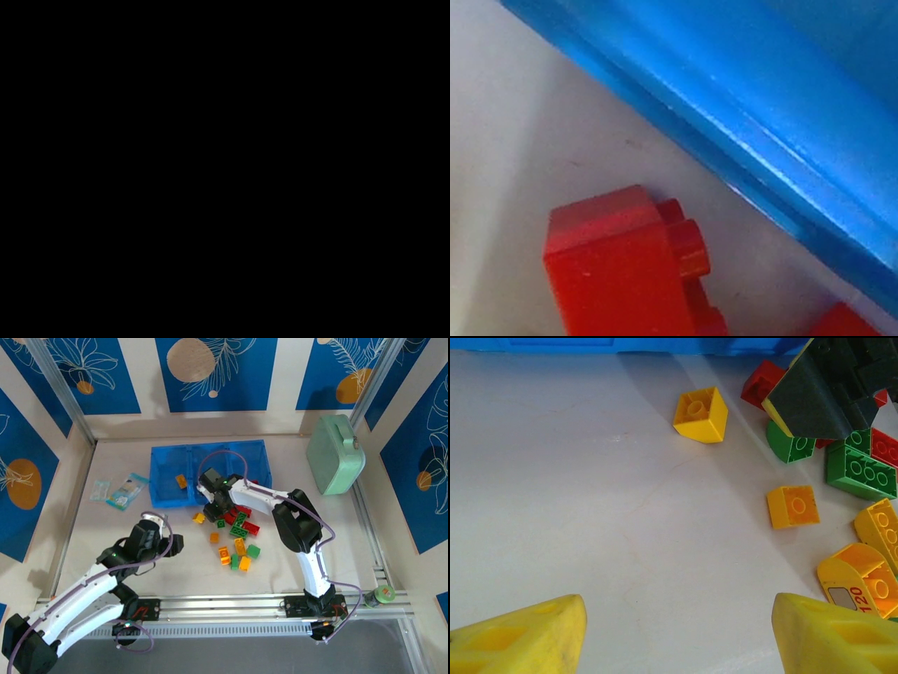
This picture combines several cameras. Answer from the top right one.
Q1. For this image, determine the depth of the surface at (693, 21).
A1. 57 millimeters

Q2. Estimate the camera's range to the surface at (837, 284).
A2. 126 millimeters

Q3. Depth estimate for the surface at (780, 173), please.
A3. 63 millimeters

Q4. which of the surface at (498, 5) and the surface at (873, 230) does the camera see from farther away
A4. the surface at (498, 5)

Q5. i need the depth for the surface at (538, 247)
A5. 114 millimeters

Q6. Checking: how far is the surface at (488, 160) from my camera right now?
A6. 110 millimeters

